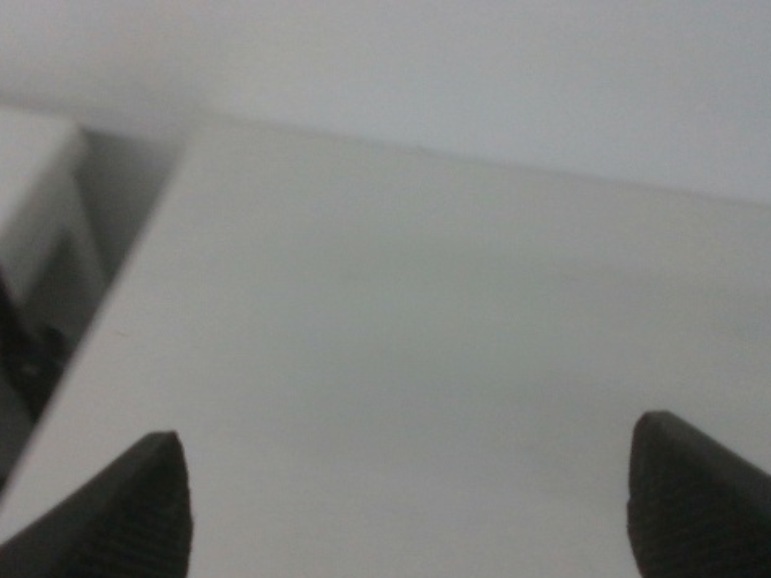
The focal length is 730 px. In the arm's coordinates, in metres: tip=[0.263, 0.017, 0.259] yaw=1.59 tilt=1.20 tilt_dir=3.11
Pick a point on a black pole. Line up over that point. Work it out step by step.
Black pole: at (29, 357)
Going straight down, the gripper lands: below the picture
Error right in the picture ≈ -0.206 m
Error up in the picture ≈ 0.253 m
Picture right, in the arm's axes = (cos(yaw), sin(yaw)) = (cos(1.59), sin(1.59)) = (-0.019, 1.000)
Picture up, in the arm's axes = (-sin(yaw), cos(yaw)) = (-1.000, -0.019)
Move = error right · picture right + error up · picture up = -0.206 · (-0.019, 1.000) + 0.253 · (-1.000, -0.019) = (-0.249, -0.211) m
New position = tip + move = (0.263, 0.017) + (-0.249, -0.211) = (0.014, -0.194) m
Length of the move = √((-0.249)² + (-0.211)²) = 0.326 m
Lined up before moving (within 0.02 m)? 0.326 ≥ 0.02, so no
